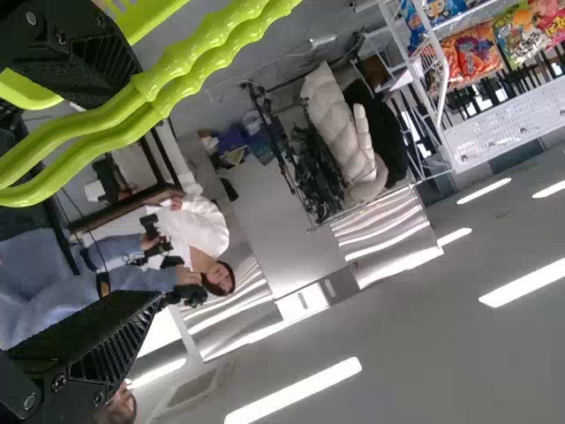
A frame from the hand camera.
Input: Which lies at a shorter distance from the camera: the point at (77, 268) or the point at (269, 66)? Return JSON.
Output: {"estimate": "point at (77, 268)"}
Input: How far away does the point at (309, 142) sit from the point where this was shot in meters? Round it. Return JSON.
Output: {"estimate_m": 3.2}
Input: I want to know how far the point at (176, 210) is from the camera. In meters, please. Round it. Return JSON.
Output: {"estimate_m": 2.0}
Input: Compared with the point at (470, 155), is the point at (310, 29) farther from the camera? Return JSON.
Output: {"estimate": true}
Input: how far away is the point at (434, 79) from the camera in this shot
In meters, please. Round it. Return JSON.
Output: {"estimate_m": 1.4}
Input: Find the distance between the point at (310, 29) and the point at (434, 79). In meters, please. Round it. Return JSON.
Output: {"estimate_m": 1.7}
